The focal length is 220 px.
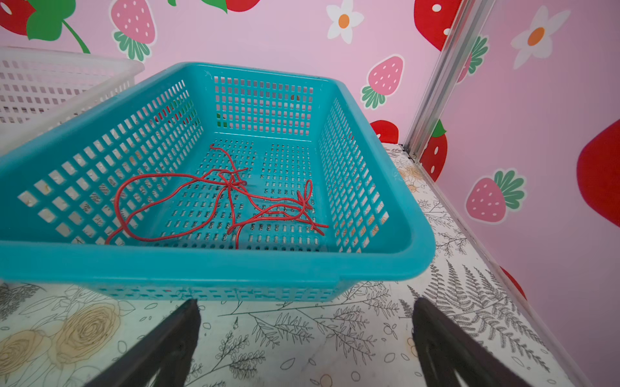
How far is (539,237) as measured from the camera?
10.05 inches

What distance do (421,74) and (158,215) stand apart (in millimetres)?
484

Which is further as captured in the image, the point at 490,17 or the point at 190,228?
the point at 490,17

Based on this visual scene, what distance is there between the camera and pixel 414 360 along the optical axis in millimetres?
171

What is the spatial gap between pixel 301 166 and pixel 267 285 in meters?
0.259

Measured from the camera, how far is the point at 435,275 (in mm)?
230

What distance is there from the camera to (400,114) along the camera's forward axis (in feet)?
1.515

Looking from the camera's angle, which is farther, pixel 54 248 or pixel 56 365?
pixel 56 365

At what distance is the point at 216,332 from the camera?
16.9 cm

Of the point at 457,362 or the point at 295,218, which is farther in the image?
the point at 295,218

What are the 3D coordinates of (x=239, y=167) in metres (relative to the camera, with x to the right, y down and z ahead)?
(-0.100, -0.029, 0.324)

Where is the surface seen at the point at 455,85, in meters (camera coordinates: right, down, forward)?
(0.273, -0.177, 0.398)

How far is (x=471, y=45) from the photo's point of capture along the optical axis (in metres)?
0.363

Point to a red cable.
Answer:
(232, 183)

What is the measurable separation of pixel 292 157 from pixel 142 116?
201 millimetres

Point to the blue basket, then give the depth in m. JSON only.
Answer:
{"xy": [201, 264], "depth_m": 0.098}

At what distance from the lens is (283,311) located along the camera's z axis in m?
0.186

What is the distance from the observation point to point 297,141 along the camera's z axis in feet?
1.305

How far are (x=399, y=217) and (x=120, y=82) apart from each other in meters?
0.323
